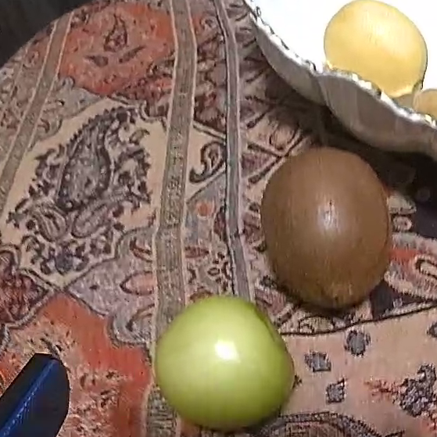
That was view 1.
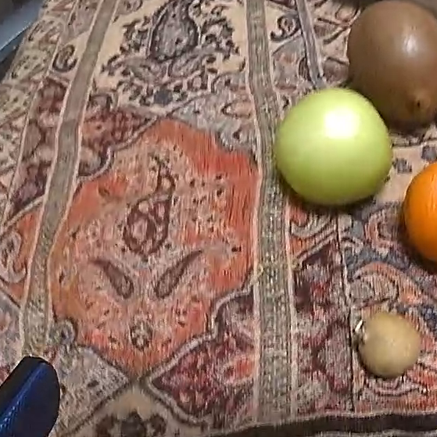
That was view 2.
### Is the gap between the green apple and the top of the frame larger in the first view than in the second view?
Yes.

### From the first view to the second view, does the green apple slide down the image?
No.

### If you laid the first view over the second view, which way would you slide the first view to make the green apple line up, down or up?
Up.

